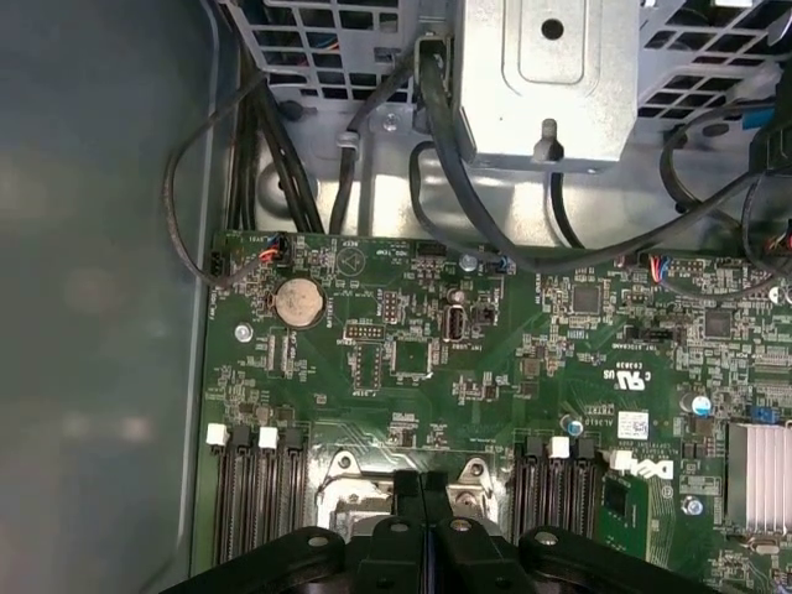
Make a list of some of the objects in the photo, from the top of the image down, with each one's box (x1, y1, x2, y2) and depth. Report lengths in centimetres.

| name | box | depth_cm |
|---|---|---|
| black cable | [329, 51, 415, 234] | 18.4 |
| black cable | [420, 56, 756, 273] | 14.7 |
| black cable | [260, 84, 324, 234] | 21.8 |
| black cable | [660, 101, 775, 231] | 20.1 |
| black cable | [408, 141, 502, 262] | 21.3 |
| black cable | [549, 172, 584, 249] | 21.9 |
| black cable | [741, 176, 791, 277] | 20.4 |
| green circuit board | [193, 235, 792, 593] | 21.0 |
| black cable | [660, 276, 777, 302] | 21.1 |
| silver metal heatsink | [726, 423, 792, 533] | 19.9 |
| black memory slot | [213, 448, 230, 566] | 20.4 |
| black memory slot | [286, 450, 306, 532] | 20.5 |
| black memory slot | [261, 450, 280, 543] | 20.4 |
| black memory slot | [240, 450, 256, 554] | 20.3 |
| black memory slot | [544, 459, 570, 527] | 20.3 |
| black memory slot | [566, 460, 593, 536] | 20.2 |

